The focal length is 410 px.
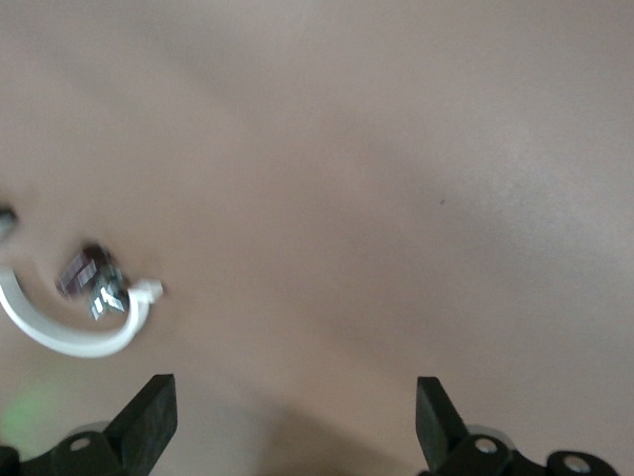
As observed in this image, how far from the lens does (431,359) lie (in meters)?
0.457

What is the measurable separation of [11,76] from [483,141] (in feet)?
1.388

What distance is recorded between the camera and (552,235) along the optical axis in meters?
0.385

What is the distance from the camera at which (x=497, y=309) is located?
423mm

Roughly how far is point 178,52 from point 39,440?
1.867ft

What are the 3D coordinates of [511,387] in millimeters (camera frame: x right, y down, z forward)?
(225, 173, 464)

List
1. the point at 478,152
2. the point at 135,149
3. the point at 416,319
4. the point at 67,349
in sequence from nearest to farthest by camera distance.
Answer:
1. the point at 478,152
2. the point at 135,149
3. the point at 416,319
4. the point at 67,349

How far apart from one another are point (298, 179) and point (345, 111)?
2.96 inches

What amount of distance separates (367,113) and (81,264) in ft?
1.046

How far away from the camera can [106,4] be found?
336 millimetres

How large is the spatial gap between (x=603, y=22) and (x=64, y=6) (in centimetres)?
43.0

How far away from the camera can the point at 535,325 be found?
0.427m

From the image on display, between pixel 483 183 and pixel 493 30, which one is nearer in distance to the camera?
pixel 493 30

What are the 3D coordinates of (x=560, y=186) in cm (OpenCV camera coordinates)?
(22.1, -4.6, 36.5)

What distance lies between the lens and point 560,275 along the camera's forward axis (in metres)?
0.401

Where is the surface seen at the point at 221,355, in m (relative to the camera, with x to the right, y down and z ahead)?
(-0.112, 0.139, 0.480)

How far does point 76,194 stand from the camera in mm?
409

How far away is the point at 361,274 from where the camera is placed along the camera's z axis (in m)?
0.419

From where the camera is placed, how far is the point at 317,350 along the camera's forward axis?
46.5cm

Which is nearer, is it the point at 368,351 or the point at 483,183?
the point at 483,183

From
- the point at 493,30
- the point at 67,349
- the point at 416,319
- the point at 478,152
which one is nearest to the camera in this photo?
the point at 493,30

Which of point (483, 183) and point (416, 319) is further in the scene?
point (416, 319)

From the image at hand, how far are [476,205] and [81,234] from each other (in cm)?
40.0
